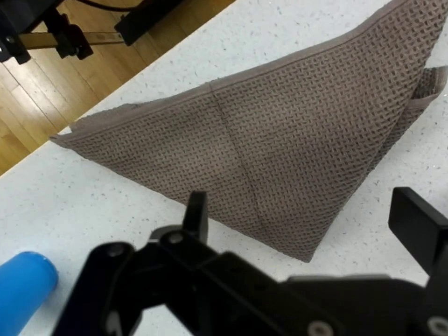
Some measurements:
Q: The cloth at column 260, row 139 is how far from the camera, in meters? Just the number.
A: 0.279
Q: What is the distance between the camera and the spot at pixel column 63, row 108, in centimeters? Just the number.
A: 132.2
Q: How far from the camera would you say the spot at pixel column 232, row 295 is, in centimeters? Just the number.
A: 8.1
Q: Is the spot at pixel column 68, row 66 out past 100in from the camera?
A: No.
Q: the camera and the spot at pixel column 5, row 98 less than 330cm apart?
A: Yes.
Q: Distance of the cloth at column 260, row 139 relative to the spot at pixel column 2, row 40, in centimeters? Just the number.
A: 28.0
